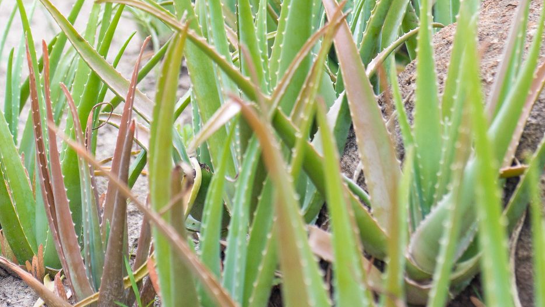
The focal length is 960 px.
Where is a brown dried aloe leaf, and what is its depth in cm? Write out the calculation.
Position in the image: (62, 201)
Opposite edges: (44, 41), (77, 296)
Apparent size = sqrt((77 - 44)**2 + (296 - 41)**2) = 257 px
Actual size ~ 40.0 cm
Distance from the camera = focal length * actual size / apparent size = 960 * 40.0 / 257 = 149.4 cm
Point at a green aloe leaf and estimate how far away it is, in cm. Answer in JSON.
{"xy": [426, 113], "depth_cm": 135.4}
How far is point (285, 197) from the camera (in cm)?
107.6
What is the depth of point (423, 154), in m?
1.383
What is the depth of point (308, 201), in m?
1.494
